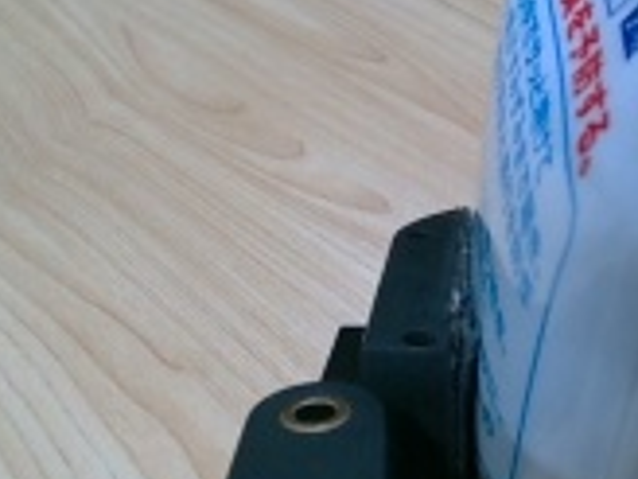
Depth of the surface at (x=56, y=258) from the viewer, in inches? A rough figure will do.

about 13 inches

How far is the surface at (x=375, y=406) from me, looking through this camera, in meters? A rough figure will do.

about 0.08 meters

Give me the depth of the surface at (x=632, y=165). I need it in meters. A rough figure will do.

about 0.06 meters

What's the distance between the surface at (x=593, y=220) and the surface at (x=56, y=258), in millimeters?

about 302 millimeters

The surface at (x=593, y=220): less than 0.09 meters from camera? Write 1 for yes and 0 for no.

1

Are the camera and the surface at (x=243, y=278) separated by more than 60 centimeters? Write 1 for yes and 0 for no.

0

